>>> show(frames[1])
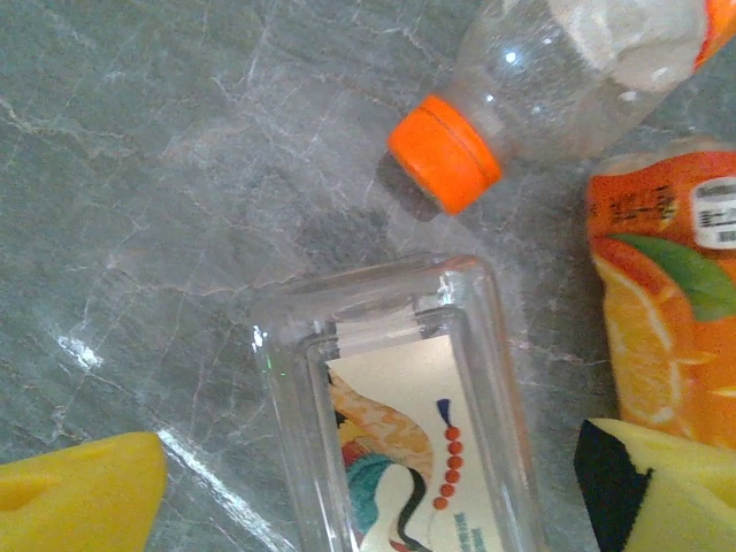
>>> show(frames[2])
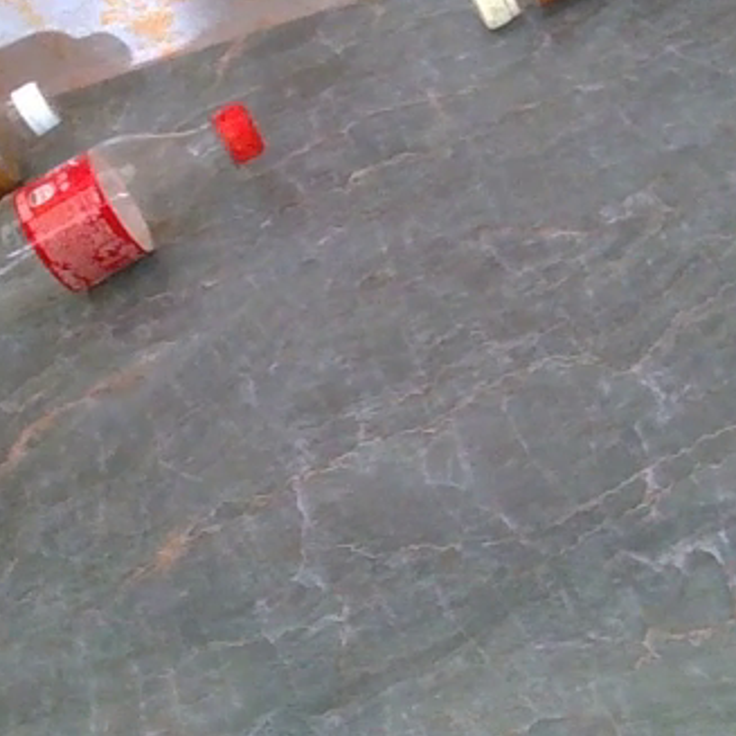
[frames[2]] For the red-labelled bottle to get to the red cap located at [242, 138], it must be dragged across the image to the right.
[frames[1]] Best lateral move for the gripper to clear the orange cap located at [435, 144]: left.
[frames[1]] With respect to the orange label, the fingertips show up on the left side of the frame.
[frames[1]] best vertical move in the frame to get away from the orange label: down
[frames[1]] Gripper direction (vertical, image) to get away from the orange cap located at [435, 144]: down.
